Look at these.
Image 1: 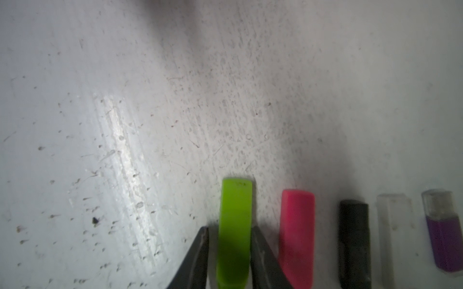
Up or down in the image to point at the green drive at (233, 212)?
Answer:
Up.
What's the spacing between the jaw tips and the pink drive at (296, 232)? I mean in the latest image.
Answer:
0.039 meters.
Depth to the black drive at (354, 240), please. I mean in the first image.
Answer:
0.099 meters.
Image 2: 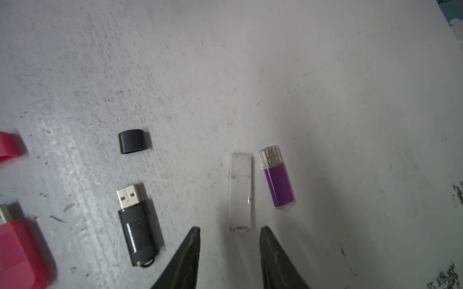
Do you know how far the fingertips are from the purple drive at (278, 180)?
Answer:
0.061 meters.
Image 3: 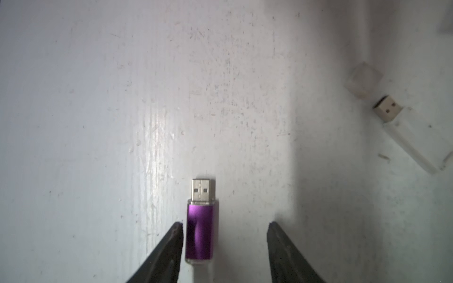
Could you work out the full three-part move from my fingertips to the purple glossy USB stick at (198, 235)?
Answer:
0.017 meters left, then 0.006 meters down, then 0.001 meters forward.
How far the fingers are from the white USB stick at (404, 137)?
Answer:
0.128 meters.
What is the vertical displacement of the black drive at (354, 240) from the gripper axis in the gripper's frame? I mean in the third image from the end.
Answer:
0.006 meters down.
